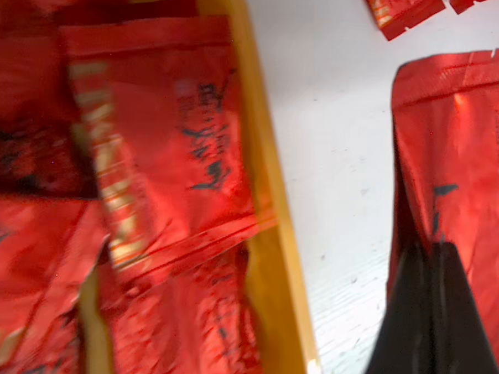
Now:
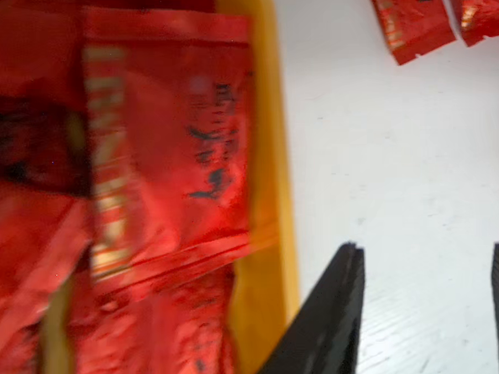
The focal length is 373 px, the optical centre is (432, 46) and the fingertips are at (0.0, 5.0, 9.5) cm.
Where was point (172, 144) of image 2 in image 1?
[168, 144]
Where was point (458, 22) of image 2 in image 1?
out of view
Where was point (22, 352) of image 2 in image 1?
[63, 335]
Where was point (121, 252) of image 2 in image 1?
[136, 244]
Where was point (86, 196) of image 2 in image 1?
[96, 198]
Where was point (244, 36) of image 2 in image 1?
[223, 35]
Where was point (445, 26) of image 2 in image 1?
out of view
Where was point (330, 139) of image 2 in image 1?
[327, 119]
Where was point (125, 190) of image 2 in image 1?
[131, 190]
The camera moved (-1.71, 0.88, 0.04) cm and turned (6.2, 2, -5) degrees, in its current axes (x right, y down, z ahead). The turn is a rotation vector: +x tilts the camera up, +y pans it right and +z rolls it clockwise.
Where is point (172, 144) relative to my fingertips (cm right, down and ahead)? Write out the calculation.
In image 1: (168, 144)
Lens distortion: small
With the camera's turn undone = (168, 144) rotated by (-6.2, -2, 5) degrees = (129, 166)
Shift in x = 129 - 172 = -43 px
Pixels from centre = 129 - 432 = -303 px
Depth = (focal length * move right - pixels from centre * move ahead) / shift = (373 * (-1.71) - (-303) * 0.04) / (-43) = (-637.83 - (-12.12)) / (-43) = -625.71 / (-43) = 14.6 cm
Right of the camera ≈ -10.2 cm
Down from the camera ≈ 3.6 cm
From the fingertips = (right, down, depth) - fingertips = (-10.2, 3.6, 14.6) - (0.0, 5.0, 9.5) = (-10.2, -1.4, 5.1) cm
Between the fingers? no
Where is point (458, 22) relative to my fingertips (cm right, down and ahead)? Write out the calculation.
In image 1: out of view, so can't triangulate
Estimated depth ≈ 28.3 cm
Right of the camera = (x - centre x) * depth / focal length = (458 - 432) * 28.3 / 373 = 2.0 cm
Down from the camera = (y - centre y) * depth / focal length = (22 - 46) * 28.3 / 373 = -1.8 cm
From the fingertips = (right, down, depth) - fingertips = (2.0, -1.8, 28.3) - (0.0, 5.0, 9.5) = (2.0, -6.8, 18.8) cm
Between the fingers? no
